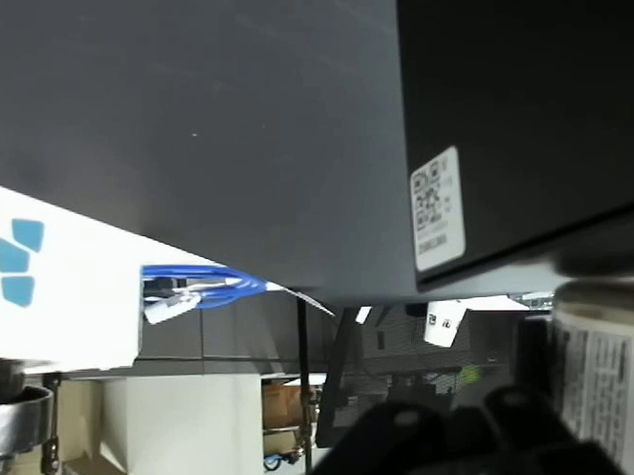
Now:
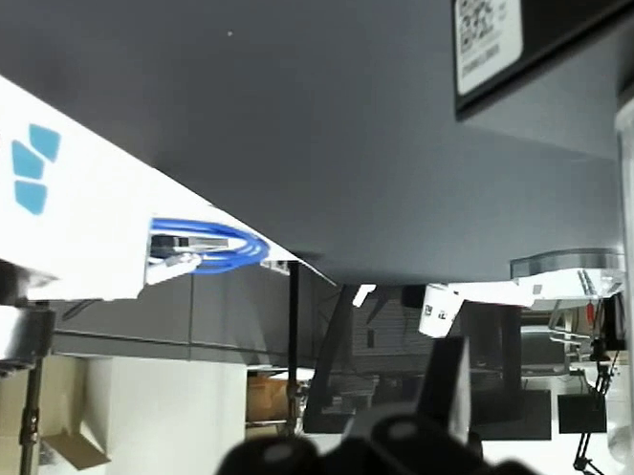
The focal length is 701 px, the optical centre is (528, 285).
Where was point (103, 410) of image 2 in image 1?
[122, 430]
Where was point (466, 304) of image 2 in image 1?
[469, 312]
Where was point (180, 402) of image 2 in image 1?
[196, 416]
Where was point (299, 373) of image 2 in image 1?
[311, 378]
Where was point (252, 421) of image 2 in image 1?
[269, 428]
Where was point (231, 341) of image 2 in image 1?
[243, 352]
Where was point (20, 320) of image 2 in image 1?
[16, 415]
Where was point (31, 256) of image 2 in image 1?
[23, 348]
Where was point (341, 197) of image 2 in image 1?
[329, 245]
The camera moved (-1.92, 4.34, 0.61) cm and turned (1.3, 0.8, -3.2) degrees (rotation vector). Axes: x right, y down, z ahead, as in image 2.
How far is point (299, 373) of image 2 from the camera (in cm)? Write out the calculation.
In image 1: (311, 378)
Lens distortion: small
Corrected for the turn = (311, 378) rotated by (-1.3, -0.8, 3.2) degrees = (294, 382)
Shift in y = 382 - 373 = 9 px, too small to triangulate
Depth by eye ≈ 304.1 cm
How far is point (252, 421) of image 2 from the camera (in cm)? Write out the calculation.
In image 1: (269, 428)
Lens distortion: small
Corrected for the turn = (269, 428) rotated by (-1.3, -0.8, 3.2) degrees = (248, 430)
Shift in y = 430 - 421 = 9 px, too small to triangulate
Depth by eye ≈ 307.6 cm
